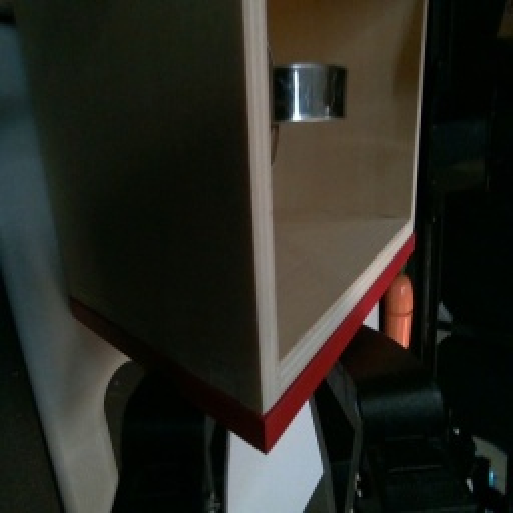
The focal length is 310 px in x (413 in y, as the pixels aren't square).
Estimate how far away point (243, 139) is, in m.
0.049
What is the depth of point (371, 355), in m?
0.084
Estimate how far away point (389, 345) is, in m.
0.088
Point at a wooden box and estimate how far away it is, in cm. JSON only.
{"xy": [233, 273], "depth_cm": 5.6}
